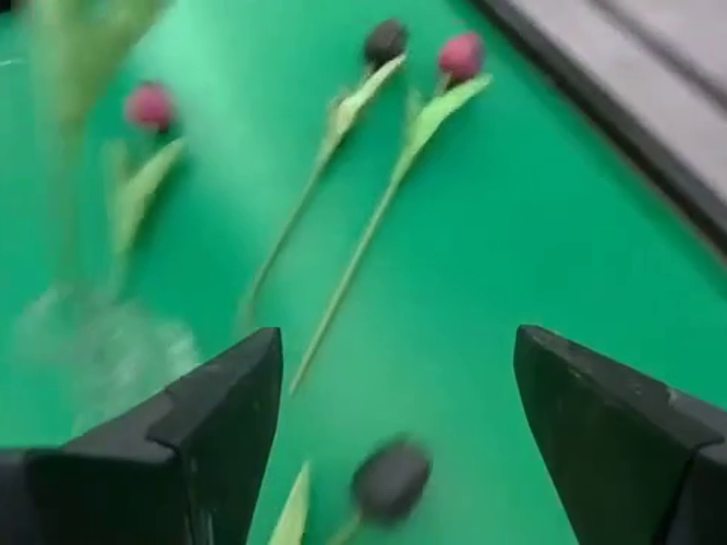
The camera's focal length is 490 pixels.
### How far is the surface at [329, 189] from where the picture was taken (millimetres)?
Seen from the camera, the surface at [329, 189] lies at a depth of 380 millimetres.

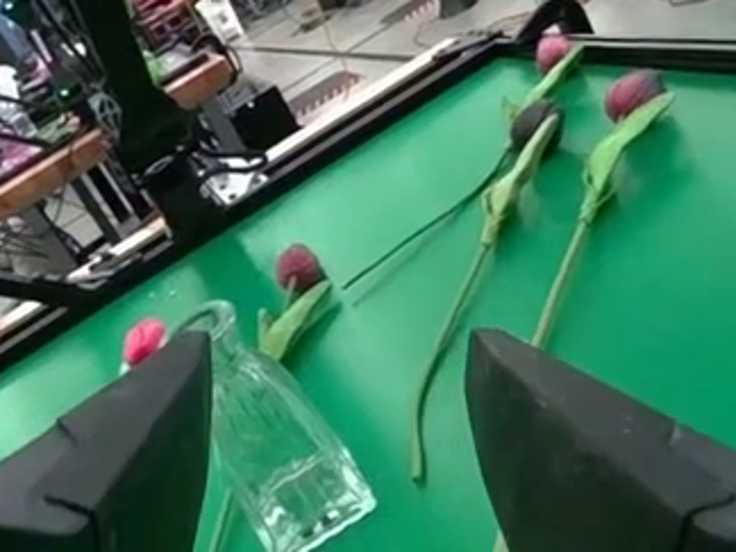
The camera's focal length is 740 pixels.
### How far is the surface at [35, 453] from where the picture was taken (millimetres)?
Seen from the camera, the surface at [35, 453] lies at a depth of 66 millimetres.

